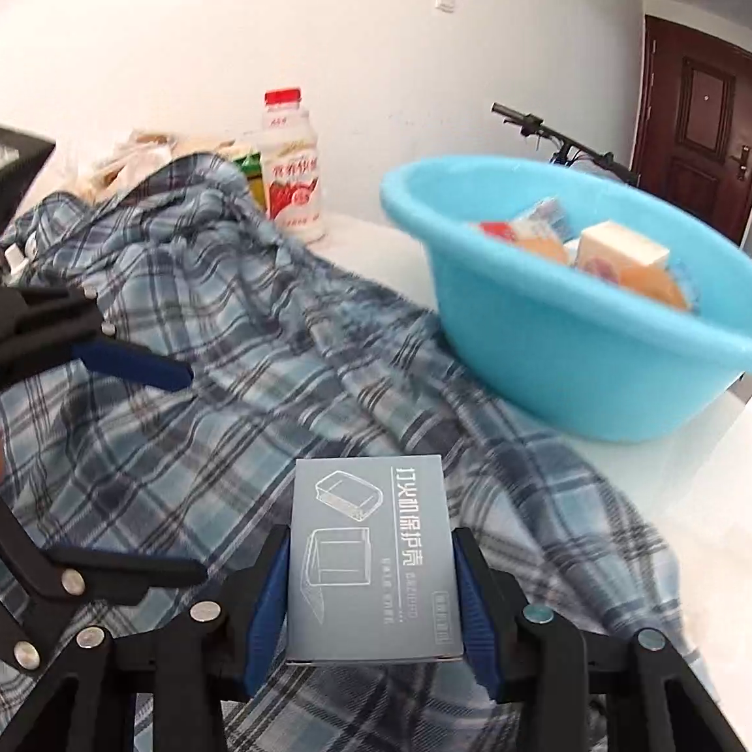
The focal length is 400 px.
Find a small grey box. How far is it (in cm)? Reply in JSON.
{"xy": [374, 594], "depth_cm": 9.9}
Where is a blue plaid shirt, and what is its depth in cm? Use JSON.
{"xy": [309, 358], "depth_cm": 27.7}
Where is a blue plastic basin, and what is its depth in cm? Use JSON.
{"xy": [595, 358], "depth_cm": 15.6}
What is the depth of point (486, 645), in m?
0.073
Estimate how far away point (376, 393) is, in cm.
22.9
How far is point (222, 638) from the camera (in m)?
0.071
